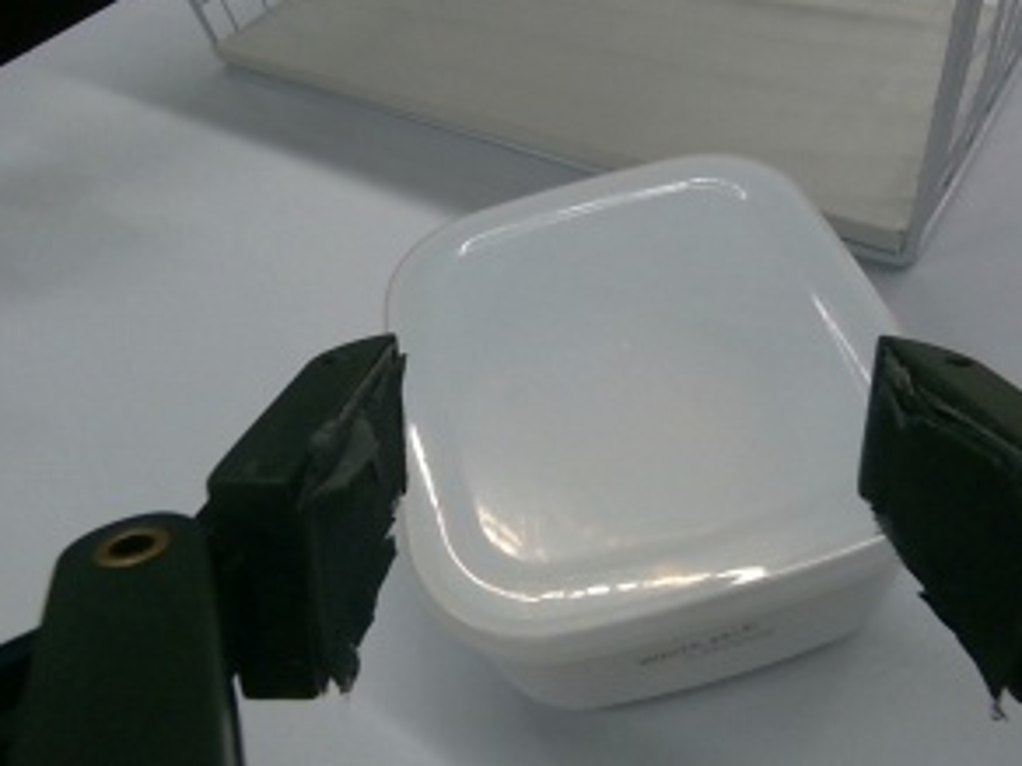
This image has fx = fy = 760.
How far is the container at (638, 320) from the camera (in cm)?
19.5
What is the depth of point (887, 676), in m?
0.185
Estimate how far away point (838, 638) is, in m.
0.187
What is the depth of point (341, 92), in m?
0.386
